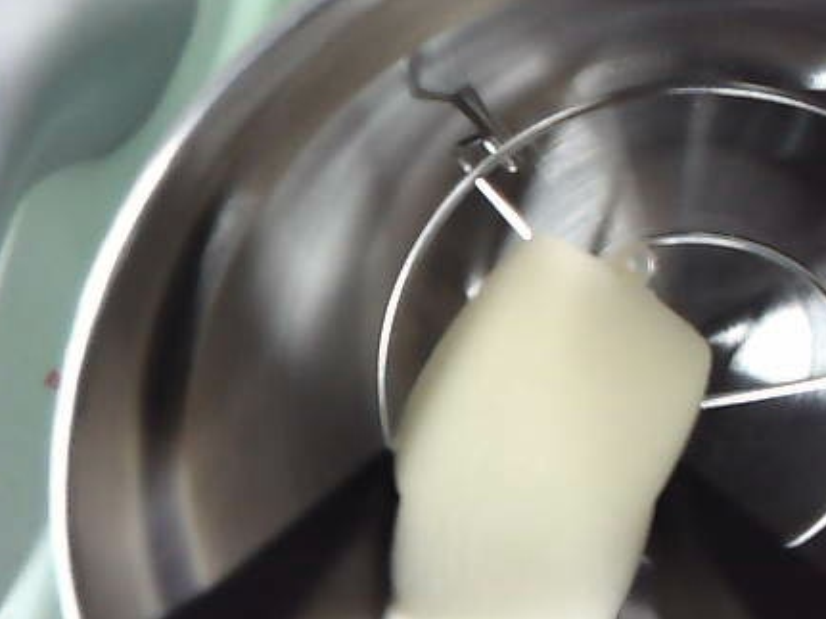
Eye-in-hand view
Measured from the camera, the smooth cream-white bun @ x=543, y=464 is 10 cm away.
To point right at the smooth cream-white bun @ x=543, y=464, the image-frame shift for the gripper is up.
